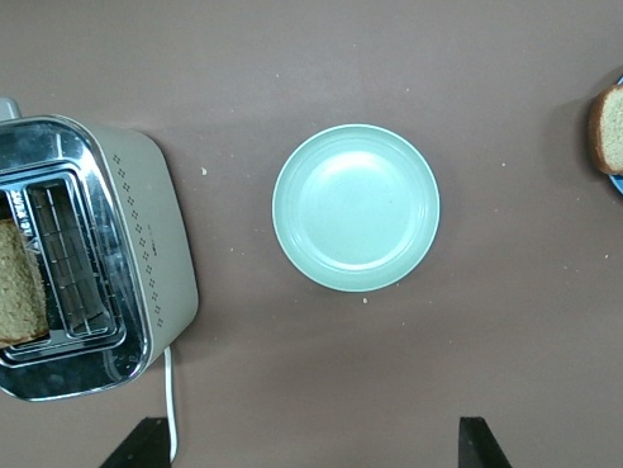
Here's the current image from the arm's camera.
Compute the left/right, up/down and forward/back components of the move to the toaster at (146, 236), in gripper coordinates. left 182 millimetres; up 40 millimetres; forward 308 millimetres
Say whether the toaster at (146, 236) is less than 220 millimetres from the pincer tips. no
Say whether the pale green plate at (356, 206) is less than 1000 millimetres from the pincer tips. yes
